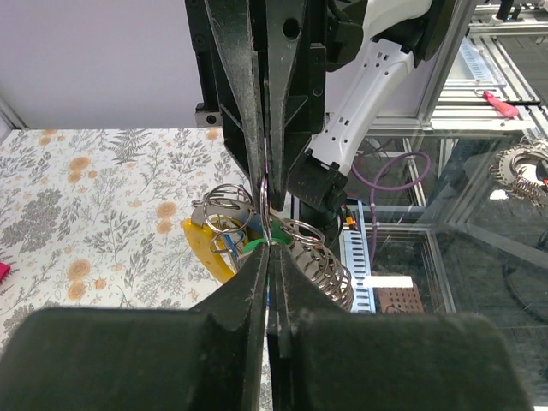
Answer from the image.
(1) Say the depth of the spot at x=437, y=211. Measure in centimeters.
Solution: 62 cm
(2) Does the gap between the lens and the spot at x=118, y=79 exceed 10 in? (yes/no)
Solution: yes
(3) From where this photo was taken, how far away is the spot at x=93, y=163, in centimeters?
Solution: 74 cm
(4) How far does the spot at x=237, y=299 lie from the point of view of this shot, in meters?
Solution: 0.08 m
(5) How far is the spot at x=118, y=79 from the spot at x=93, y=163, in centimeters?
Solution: 20 cm
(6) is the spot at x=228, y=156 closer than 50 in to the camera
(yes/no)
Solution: yes
